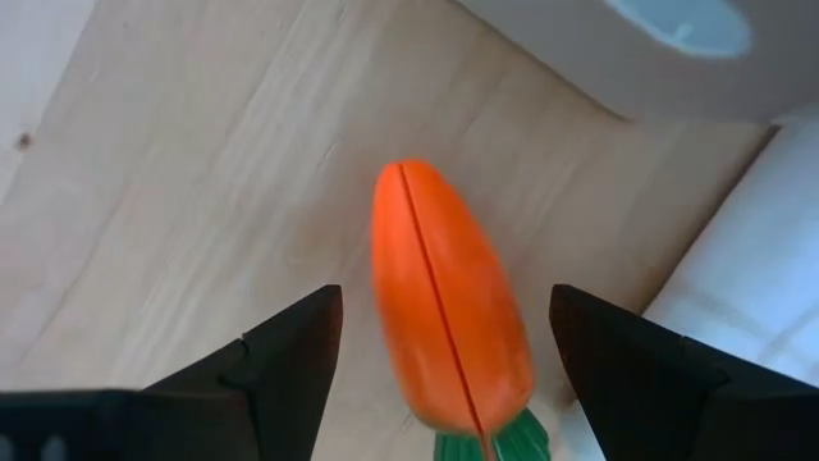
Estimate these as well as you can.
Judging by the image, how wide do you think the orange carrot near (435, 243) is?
about 3.5cm
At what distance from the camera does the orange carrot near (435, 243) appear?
about 10.2cm
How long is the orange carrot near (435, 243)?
about 7.2cm
